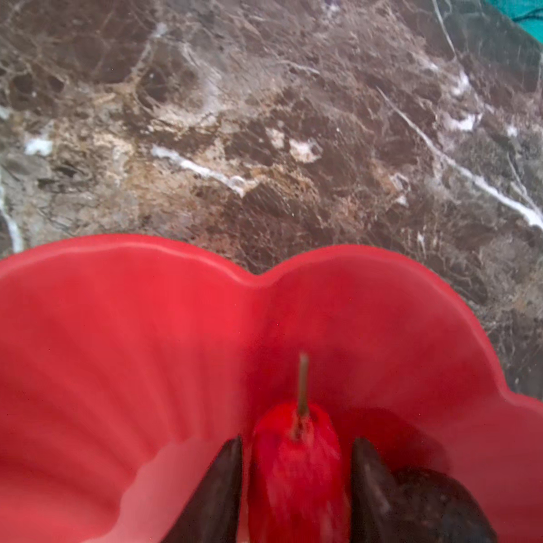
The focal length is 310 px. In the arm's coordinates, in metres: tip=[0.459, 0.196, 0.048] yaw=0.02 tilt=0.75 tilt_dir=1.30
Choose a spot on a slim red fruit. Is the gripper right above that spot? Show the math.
Slim red fruit: pixel (296, 474)
Where the gripper would land: (291, 453)
Offset right in the image ≈ -0.003 m
Offset up in the image ≈ -0.001 m
Image right, in the arm's axes = (cos(yaw), sin(yaw)) = (cos(0.02), sin(0.02)) = (1.000, 0.020)
Image up, in the arm's axes = (-sin(yaw), cos(yaw)) = (-0.020, 1.000)
Move = offset right × image right + offset up × image up = -0.003 × (1.000, 0.020) + (-0.001) × (-0.020, 1.000) = (-0.003, -0.001) m
Target = tip + move = (0.459, 0.196) + (-0.003, -0.001) = (0.456, 0.195) m
Distance to move = √((-0.003)² + (-0.001)²) = 0.003 m
Lined up (within 0.02 m)? 0.003 < 0.02, so yes
